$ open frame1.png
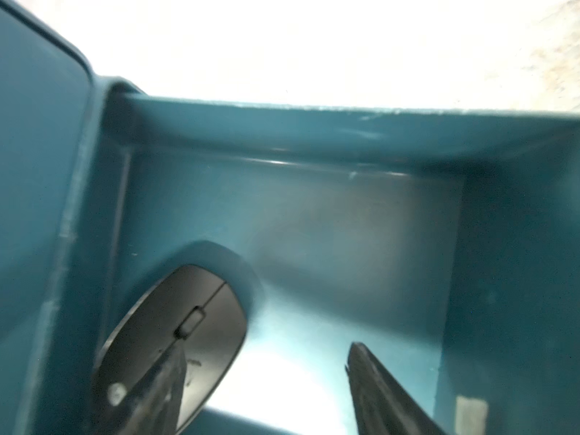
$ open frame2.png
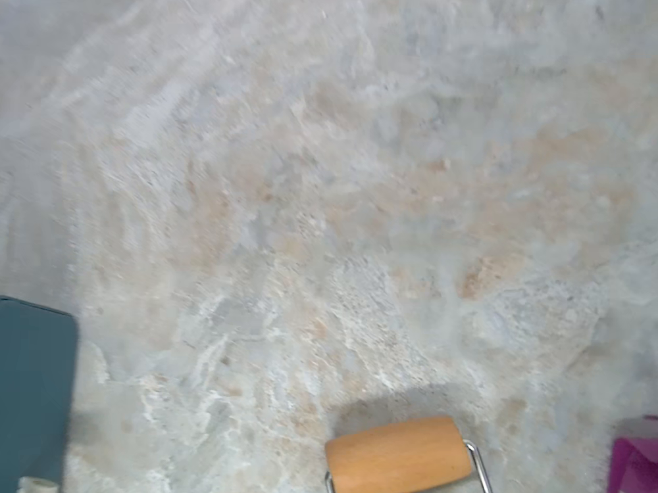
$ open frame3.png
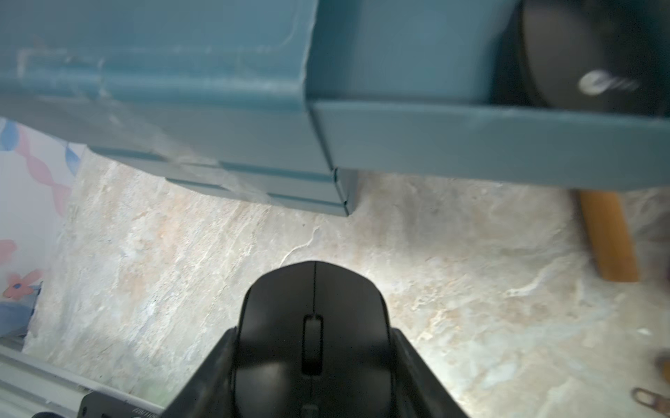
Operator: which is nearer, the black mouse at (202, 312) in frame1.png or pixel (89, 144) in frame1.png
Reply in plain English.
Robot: Pixel (89, 144) in frame1.png is in front.
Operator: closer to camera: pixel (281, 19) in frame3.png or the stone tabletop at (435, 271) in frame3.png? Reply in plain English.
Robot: I'd say pixel (281, 19) in frame3.png.
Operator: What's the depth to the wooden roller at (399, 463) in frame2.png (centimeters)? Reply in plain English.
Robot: About 20.6 centimetres from the camera.
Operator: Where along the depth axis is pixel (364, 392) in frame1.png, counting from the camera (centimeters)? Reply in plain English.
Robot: I'd estimate 8.1 centimetres.
